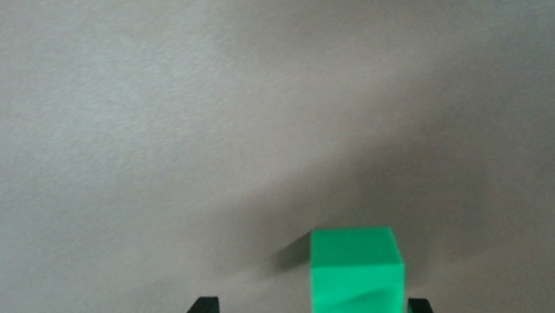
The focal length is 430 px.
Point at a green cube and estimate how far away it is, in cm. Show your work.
Pixel: (357, 272)
Opposite edges: (312, 287), (404, 284)
Apparent size = √((404 − 312)² + (287 − 284)²) = 92 px
Real size ≈ 3.3 cm
Depth = focal length × real size ÷ apparent size = 430 × 3.3 ÷ 92 = 15.4 cm
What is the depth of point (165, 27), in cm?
16.5
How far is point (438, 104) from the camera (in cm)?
17.7
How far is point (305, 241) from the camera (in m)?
0.193
